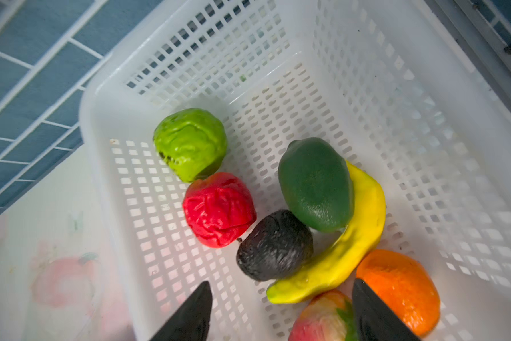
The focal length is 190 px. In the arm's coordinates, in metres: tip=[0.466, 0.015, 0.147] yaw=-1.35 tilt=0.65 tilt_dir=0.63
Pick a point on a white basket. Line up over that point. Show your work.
White basket: pixel (88, 119)
Spot straight below the gripper: (303, 250)
Error right in the image ≈ -0.196 m
Error up in the image ≈ 0.111 m
Image right, in the arm's axes = (cos(yaw), sin(yaw)) = (cos(-1.35), sin(-1.35)) = (0.219, -0.976)
Image up, in the arm's axes = (-sin(yaw), cos(yaw)) = (0.976, 0.219)
Move = error right × image right + error up × image up = -0.196 × (0.219, -0.976) + 0.111 × (0.976, 0.219) = (0.065, 0.216) m
Goal = tip + move = (0.466, 0.015) + (0.065, 0.216) = (0.531, 0.231) m
Length of the move = √(0.065² + 0.216²) = 0.226 m
Lined up before the move (within 0.02 m)? 0.226 ≥ 0.02, so no
